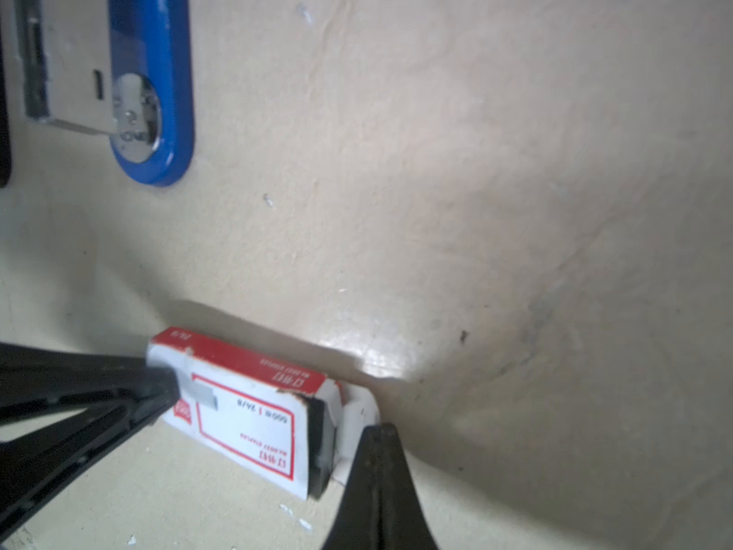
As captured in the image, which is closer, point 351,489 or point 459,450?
point 351,489

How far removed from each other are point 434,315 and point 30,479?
13.7 cm

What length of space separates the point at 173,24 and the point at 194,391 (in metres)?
0.120

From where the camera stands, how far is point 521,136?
0.245 ft

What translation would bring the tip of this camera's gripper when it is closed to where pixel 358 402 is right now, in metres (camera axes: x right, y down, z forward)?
(-0.005, -0.012, 0.004)

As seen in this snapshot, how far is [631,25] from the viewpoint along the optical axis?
63 millimetres

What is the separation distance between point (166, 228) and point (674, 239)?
16.3 centimetres

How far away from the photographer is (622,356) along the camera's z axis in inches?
2.90

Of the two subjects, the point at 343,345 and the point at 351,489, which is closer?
the point at 351,489

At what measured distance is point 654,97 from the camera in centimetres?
6.4

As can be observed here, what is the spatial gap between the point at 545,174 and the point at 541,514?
0.293 ft

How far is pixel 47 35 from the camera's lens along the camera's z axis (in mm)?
86

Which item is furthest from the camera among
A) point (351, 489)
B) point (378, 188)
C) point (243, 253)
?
point (243, 253)

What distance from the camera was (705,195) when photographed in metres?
0.063

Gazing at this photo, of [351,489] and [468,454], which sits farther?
[468,454]

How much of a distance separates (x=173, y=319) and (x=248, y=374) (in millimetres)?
56

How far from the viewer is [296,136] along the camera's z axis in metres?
0.099

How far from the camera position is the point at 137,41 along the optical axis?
0.349ft

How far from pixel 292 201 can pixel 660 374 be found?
0.360 feet

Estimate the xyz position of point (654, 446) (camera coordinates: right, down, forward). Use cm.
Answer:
(7.2, 4.0, 7.4)

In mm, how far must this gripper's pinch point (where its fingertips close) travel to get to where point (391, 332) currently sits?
33

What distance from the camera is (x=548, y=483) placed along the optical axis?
0.086 m

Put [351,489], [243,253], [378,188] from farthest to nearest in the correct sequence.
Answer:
1. [243,253]
2. [378,188]
3. [351,489]

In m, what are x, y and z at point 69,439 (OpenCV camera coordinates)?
(-0.102, 0.053, 0.111)

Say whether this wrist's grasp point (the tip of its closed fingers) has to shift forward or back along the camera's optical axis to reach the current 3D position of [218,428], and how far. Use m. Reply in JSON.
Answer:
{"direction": "forward", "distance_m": 0.020}

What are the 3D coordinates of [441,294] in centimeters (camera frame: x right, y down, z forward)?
(2.2, 0.5, 8.9)

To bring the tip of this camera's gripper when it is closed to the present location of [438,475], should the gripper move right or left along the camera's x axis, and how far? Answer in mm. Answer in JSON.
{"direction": "right", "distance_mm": 20}
